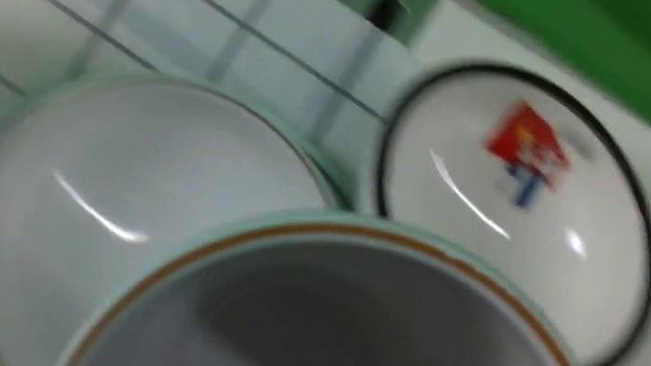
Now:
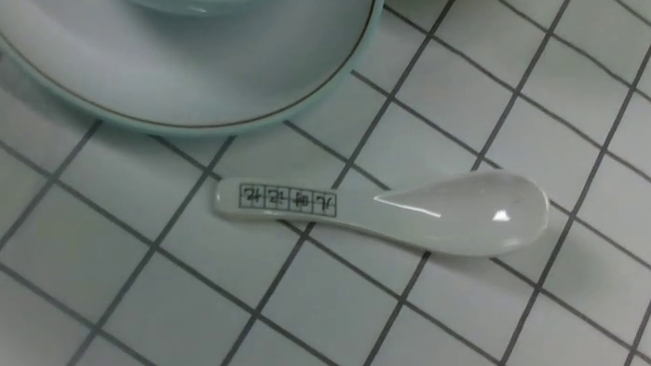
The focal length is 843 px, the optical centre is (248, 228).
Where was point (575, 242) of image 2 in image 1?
out of view
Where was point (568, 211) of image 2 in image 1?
out of view
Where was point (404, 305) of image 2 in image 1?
out of view
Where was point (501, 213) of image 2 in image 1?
out of view
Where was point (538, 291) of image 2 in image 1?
out of view
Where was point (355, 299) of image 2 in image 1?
out of view
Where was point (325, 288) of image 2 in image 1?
out of view
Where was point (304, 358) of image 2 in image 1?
out of view
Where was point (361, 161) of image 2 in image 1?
out of view
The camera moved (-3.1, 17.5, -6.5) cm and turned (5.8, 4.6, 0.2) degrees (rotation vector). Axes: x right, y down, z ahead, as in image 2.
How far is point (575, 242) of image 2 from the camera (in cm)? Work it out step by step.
Match in image 1: out of view, so can't triangulate
Estimated depth ≈ 36.0 cm
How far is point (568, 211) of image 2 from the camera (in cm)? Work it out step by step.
Match in image 1: out of view, so can't triangulate
Estimated depth ≈ 36.4 cm
